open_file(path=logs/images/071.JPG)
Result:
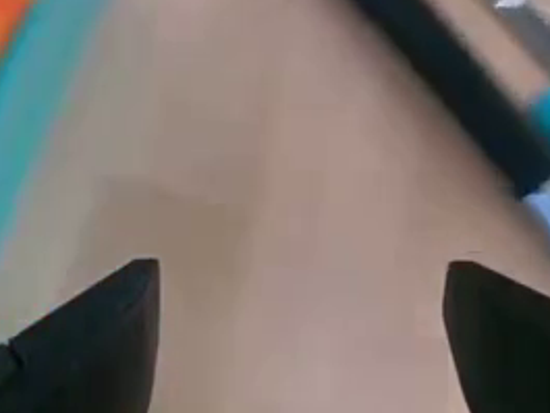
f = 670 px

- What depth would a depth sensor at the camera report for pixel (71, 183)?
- 0.190 meters
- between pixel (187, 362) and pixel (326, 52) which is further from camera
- pixel (326, 52)
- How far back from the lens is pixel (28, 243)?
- 0.183 meters
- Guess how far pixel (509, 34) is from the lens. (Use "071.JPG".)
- 0.239 meters
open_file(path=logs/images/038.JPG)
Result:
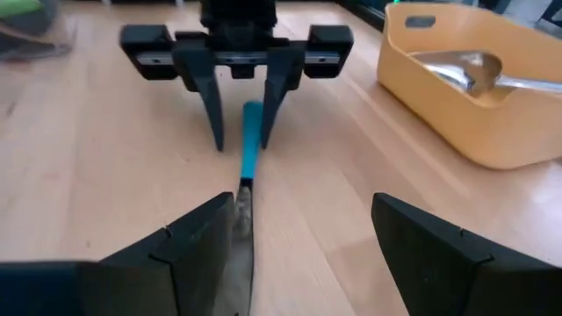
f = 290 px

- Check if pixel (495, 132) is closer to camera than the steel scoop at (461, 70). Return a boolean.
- true
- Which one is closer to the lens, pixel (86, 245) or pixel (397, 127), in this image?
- pixel (86, 245)
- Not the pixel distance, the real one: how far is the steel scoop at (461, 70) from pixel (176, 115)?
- 0.289 meters
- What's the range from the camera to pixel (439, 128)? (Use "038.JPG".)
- 0.265 meters
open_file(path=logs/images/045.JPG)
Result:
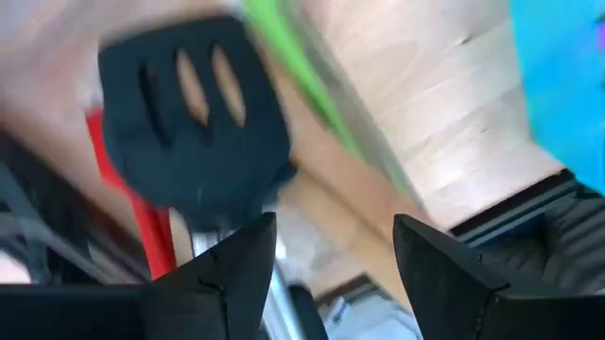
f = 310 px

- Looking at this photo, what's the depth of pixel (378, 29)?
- 0.206 meters
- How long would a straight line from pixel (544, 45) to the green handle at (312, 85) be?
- 0.152 meters
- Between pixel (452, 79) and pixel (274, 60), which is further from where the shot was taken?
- pixel (452, 79)
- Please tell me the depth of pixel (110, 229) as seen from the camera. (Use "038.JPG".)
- 0.167 meters
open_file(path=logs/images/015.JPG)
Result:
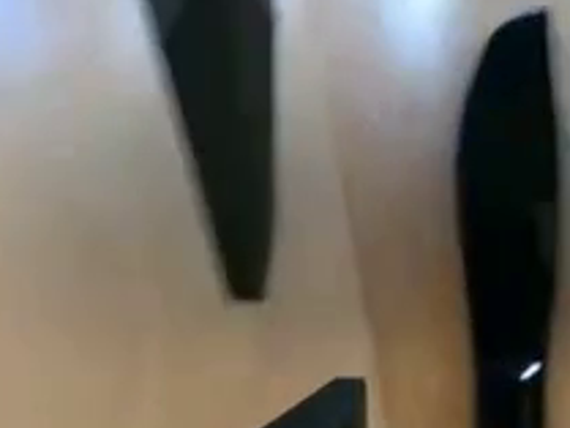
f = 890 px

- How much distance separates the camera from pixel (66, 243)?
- 0.154 meters
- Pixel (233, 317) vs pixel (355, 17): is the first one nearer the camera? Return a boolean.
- true
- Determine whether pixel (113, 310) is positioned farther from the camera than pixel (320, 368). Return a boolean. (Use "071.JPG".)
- false
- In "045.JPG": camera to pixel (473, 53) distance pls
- 0.217 meters
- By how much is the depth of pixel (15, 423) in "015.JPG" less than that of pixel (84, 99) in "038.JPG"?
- 0.131 meters
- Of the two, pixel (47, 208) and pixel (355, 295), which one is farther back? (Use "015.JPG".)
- pixel (47, 208)
